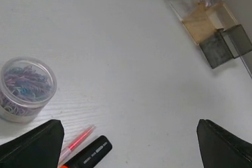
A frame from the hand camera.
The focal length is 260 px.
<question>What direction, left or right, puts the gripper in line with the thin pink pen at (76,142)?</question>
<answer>left</answer>
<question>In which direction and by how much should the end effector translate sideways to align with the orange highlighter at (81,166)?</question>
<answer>2.4 inches left</answer>
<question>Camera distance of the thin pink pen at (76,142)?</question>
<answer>~12.7 inches</answer>
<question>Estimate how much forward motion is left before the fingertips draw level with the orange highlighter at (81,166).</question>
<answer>~1.8 inches</answer>
